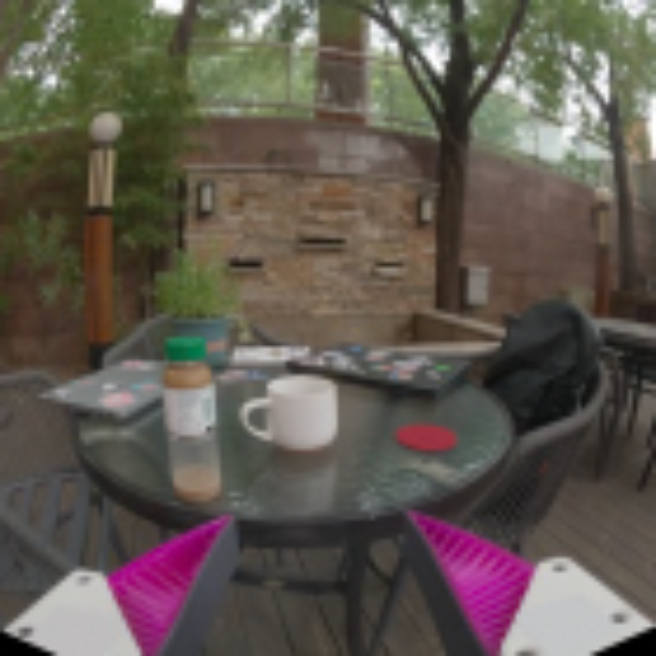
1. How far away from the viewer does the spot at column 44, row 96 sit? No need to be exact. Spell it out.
Two hundred fifty-one centimetres
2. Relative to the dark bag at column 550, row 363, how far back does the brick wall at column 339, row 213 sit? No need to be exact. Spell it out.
Three hundred twenty-six centimetres
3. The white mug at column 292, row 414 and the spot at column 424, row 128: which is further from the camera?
The spot at column 424, row 128
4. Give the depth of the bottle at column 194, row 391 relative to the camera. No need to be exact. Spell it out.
Thirty-eight centimetres
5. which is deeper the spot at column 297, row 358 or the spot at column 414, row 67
The spot at column 414, row 67
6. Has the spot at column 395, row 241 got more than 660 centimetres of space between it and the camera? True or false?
False
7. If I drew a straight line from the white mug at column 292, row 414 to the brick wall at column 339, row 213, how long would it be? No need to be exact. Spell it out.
Three hundred eighty-two centimetres
